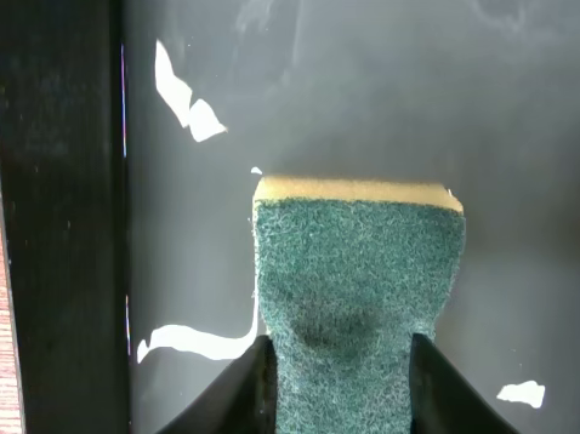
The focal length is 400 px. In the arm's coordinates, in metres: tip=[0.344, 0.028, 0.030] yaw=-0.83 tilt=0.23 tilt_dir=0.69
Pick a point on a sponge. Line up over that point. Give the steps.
Sponge: pixel (359, 239)
Spot straight below the gripper: (338, 335)
Offset right in the image ≈ 0.004 m
Offset up in the image ≈ 0.027 m
Image right, in the arm's axes = (cos(yaw), sin(yaw)) = (cos(-0.83), sin(-0.83)) = (0.675, -0.738)
Image up, in the arm's axes = (-sin(yaw), cos(yaw)) = (0.738, 0.675)
Move = offset right × image right + offset up × image up = 0.004 × (0.675, -0.738) + 0.027 × (0.738, 0.675) = (0.023, 0.015) m
Target = tip + move = (0.344, 0.028) + (0.023, 0.015) = (0.367, 0.043) m
Length of the move = √(0.023² + 0.015²) = 0.027 m
Already lined up (within 0.02 m)? 0.027 ≥ 0.02, so no
